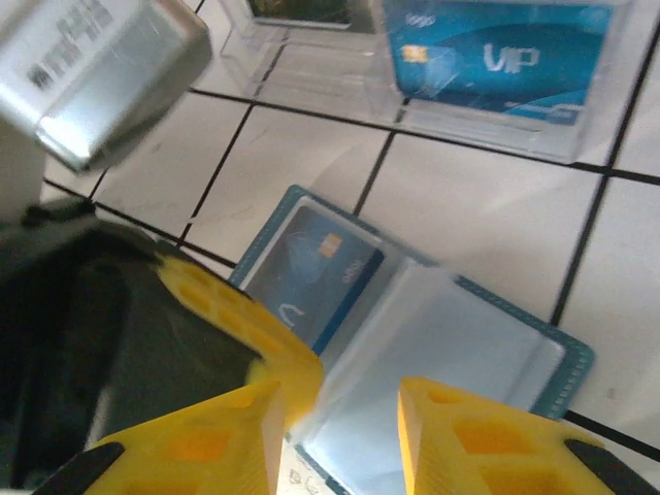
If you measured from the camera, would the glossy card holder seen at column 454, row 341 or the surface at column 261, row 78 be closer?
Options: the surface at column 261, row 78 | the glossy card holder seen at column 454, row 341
the glossy card holder seen at column 454, row 341

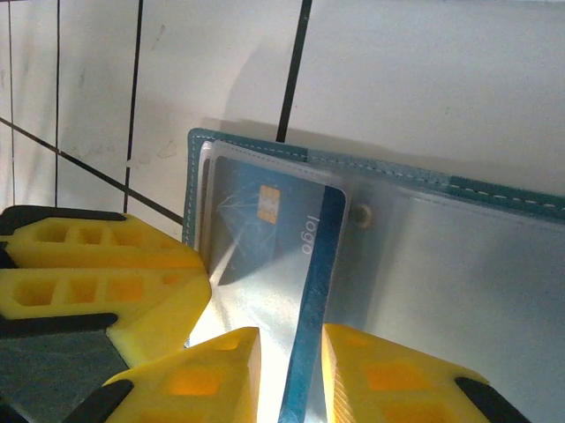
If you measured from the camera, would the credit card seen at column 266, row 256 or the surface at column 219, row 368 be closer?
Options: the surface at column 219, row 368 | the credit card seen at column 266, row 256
the surface at column 219, row 368

